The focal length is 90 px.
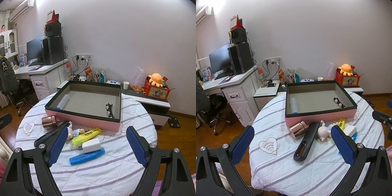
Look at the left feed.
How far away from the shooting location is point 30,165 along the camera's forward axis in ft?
0.538

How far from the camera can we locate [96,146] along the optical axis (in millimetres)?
221

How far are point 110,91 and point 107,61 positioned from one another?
32.76 inches

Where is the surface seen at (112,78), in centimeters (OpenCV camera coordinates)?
(20.5, -26.9, 127.3)

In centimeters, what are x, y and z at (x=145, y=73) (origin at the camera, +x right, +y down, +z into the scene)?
(62.5, -33.7, 109.8)

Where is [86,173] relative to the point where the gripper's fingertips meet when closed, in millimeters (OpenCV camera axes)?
(-29, 146, 50)

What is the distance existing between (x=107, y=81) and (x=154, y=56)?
739mm

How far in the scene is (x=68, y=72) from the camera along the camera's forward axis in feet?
3.960

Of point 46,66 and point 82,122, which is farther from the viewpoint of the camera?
point 46,66

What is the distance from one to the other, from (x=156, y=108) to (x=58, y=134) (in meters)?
1.149

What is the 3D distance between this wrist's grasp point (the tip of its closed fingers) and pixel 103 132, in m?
0.181

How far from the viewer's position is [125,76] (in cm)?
120.2

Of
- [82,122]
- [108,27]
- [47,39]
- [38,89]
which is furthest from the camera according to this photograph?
[38,89]

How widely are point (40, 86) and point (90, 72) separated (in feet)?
2.274

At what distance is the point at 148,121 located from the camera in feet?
1.067

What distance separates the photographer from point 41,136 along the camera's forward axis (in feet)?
0.803

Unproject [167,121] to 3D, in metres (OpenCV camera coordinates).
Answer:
(1.142, 0.356, 1.179)

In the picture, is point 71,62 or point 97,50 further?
point 71,62

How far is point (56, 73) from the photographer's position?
1.079 m

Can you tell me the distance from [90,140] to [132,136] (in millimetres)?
183

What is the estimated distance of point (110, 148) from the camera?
0.791ft

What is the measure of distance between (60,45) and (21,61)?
1212 mm

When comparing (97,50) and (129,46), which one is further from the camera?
(97,50)

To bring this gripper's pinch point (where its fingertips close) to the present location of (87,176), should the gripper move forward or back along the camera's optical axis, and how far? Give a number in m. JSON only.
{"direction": "forward", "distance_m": 0.044}

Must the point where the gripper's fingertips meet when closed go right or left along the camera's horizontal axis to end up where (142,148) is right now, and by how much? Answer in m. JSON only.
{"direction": "right", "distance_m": 0.041}

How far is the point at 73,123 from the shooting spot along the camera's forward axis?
1.048 feet

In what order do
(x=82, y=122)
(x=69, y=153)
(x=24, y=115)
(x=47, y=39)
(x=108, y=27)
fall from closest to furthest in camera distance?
(x=69, y=153), (x=82, y=122), (x=47, y=39), (x=108, y=27), (x=24, y=115)
